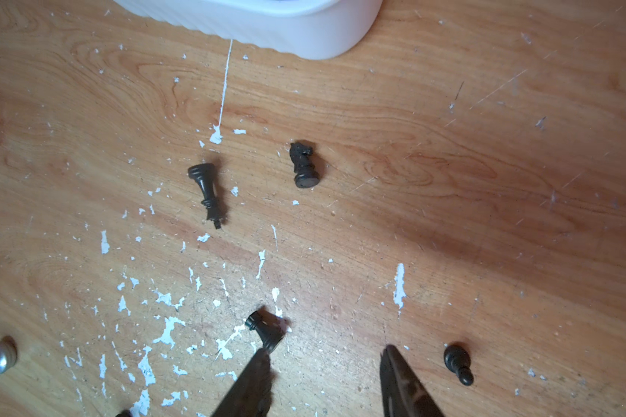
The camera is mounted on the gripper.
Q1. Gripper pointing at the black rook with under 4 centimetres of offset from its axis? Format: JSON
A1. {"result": false}

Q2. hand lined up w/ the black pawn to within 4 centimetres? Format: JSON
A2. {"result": false}

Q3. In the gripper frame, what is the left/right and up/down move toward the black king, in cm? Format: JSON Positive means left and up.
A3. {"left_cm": 9.2, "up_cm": 2.0}

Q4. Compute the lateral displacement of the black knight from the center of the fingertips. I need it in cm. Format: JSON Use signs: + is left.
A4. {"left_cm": 1.7}

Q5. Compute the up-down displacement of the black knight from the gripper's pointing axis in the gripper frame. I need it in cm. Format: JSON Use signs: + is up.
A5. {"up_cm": 4.1}

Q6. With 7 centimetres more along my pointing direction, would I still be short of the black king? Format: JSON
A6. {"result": true}

